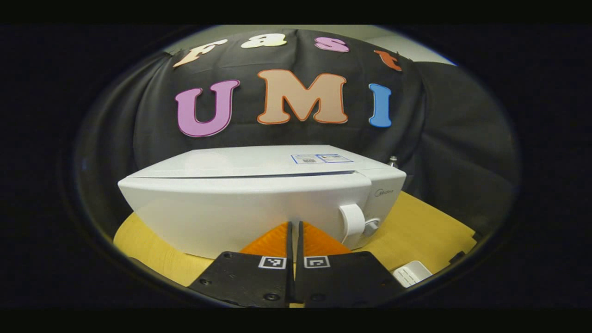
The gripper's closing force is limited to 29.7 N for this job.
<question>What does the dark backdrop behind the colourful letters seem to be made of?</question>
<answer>Black fabric</answer>
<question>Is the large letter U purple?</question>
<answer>Yes, it is purple.</answer>
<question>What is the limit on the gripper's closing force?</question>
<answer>The gripper's closing force is limited to 29.7 N.</answer>
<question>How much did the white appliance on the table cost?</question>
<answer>I can't tell its price from the photo.</answer>
<question>What's the z-distance of point <220, 117> from the camera (m)?</question>
<answer>About 0.483 m.</answer>
